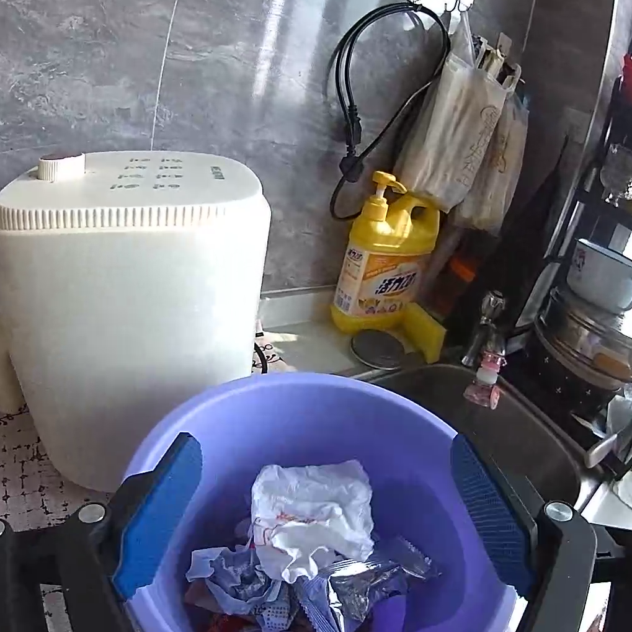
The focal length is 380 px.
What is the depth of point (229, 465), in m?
0.226
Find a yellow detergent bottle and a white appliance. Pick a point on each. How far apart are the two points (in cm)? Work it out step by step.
Yellow detergent bottle: at (387, 262), depth: about 51.6 cm
White appliance: at (126, 311), depth: about 19.4 cm
Gap across the image: about 21.7 cm
Depth gap = 51.6 - 19.4 = 32.2 cm
Straight-line distance = sqrt(gap across the image^2 + depth gap^2) = sqrt(21.7^2 + 32.2^2) = 38.8 cm
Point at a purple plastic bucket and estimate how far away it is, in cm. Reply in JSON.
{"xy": [325, 410], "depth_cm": 23.8}
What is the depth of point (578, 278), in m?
0.515
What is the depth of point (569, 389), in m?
0.495
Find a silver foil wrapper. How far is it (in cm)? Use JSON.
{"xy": [362, 596], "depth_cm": 18.3}
